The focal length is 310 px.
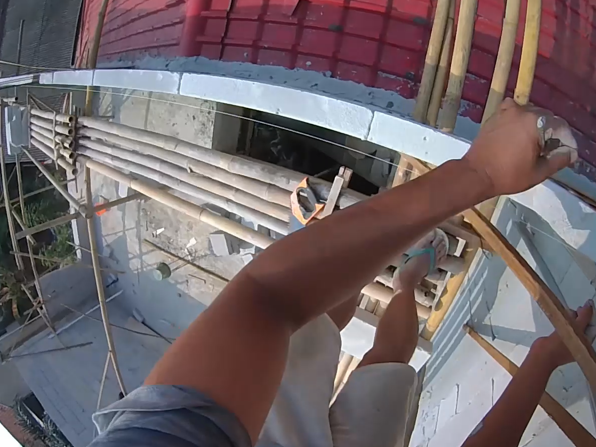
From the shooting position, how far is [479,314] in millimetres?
1274

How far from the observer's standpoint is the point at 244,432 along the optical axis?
0.149 m

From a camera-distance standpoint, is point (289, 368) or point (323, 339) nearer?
point (289, 368)

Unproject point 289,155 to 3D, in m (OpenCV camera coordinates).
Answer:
(-0.155, -1.297, 5.783)

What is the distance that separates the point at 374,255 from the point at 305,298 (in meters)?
0.072

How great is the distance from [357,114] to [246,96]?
11.50 inches

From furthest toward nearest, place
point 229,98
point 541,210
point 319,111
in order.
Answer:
1. point 229,98
2. point 319,111
3. point 541,210

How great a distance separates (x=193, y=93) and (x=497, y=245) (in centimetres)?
84.6

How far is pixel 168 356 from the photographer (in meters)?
0.188

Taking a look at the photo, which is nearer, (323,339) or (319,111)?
(323,339)

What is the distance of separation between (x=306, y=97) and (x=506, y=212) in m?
1.359

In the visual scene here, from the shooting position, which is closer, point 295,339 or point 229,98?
point 295,339

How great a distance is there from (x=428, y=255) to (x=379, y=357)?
42.0 cm

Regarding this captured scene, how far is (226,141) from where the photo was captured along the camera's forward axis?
2.542 m

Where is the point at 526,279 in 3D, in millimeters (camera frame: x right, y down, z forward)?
(262, 60, 279)

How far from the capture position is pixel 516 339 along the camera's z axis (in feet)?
2.644

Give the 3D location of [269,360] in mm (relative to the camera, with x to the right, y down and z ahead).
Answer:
(-21, 103, 215)

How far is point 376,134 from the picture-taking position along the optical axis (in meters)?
0.652

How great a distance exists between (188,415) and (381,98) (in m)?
1.499

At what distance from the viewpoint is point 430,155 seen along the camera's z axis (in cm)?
61.4

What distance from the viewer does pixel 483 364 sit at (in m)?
0.970

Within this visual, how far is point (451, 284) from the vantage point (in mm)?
980

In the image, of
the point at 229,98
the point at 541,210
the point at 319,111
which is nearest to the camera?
the point at 541,210
